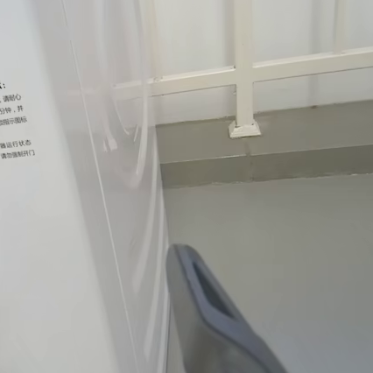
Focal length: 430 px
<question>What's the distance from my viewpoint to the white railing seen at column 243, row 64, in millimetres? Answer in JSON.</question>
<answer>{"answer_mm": 1002}</answer>
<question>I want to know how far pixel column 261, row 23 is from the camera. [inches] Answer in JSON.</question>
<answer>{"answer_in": 39}</answer>
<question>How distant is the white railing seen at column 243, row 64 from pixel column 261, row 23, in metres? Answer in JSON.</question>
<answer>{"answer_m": 0.09}</answer>
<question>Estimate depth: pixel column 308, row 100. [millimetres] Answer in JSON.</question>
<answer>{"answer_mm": 1162}</answer>
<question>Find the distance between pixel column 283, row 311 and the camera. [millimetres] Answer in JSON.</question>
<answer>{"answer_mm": 716}</answer>
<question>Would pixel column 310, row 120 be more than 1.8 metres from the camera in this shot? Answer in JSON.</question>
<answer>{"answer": false}</answer>
